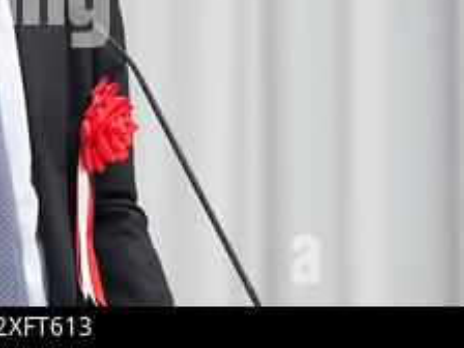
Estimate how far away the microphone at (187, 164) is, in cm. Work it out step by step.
Edges: (102, 27), (261, 304)
Physical size across the line of sight ~ 30.7 cm
Apparent size = sqrt((261 - 102)**2 + (304 - 27)**2) = 319 px
Focal length ~ 6330 px
Depth = focal length * physical size / apparent size = 6330 * 30.7 / 319 = 609.2 cm
